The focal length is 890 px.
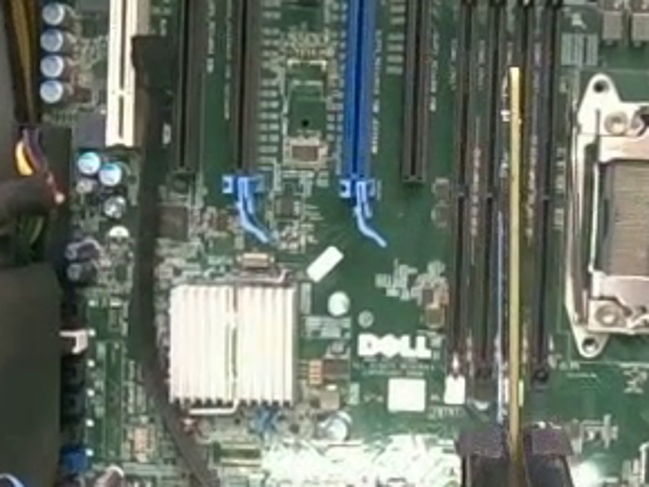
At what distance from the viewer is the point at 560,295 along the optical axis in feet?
1.044

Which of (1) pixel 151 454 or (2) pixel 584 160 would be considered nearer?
(2) pixel 584 160

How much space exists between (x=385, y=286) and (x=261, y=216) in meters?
0.052

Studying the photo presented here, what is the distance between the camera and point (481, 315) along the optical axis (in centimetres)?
32.1

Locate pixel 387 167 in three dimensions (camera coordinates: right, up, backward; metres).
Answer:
(0.024, 0.028, -0.323)

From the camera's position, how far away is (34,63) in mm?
333

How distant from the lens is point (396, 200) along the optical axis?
32.4 centimetres

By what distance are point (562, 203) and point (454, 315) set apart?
0.057 metres

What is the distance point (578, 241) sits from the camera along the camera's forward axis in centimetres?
31.4

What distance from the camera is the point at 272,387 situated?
0.330 meters

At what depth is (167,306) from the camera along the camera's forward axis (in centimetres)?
33.9

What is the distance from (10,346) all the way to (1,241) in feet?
0.136

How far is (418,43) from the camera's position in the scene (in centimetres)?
31.5

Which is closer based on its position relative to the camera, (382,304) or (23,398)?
(23,398)

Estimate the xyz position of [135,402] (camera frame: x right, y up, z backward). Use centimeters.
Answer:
(-6.8, -5.8, -34.5)

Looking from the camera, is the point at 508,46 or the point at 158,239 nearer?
the point at 508,46

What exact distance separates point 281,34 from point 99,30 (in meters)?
0.066
